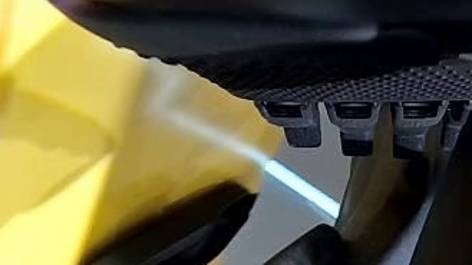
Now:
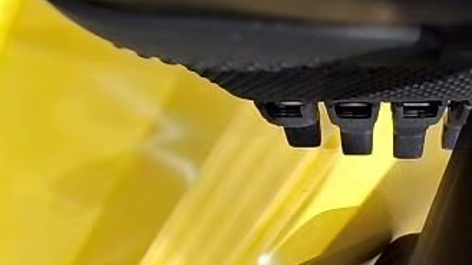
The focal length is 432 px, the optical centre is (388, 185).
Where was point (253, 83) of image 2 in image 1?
on the gripper
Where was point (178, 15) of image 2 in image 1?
on the gripper
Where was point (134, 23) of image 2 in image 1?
on the gripper
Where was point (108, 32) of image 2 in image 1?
on the gripper
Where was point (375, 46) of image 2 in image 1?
on the gripper
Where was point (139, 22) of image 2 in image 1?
on the gripper
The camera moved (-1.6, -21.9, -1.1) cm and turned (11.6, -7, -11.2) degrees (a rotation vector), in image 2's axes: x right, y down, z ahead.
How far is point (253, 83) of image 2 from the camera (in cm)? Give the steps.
Match in image 1: it moves with the camera, so can't triangulate
Estimated depth ≈ 8.8 cm
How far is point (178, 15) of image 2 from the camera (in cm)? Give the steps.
Match in image 1: it moves with the camera, so can't triangulate
Estimated depth ≈ 5.8 cm
